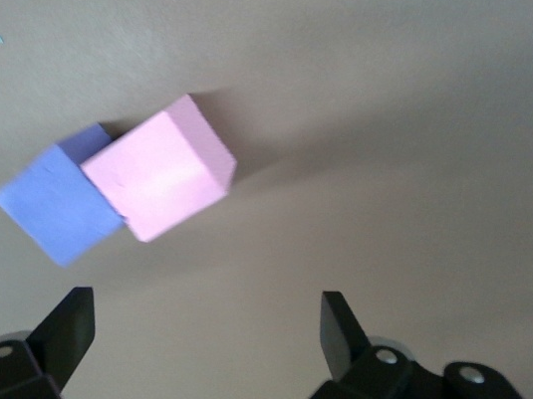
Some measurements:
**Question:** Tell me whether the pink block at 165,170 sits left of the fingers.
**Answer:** Yes.

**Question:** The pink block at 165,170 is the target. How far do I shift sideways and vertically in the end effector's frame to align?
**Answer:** 2.8 centimetres left / 5.4 centimetres up.

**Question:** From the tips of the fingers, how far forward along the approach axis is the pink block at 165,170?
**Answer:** 6.1 centimetres forward.

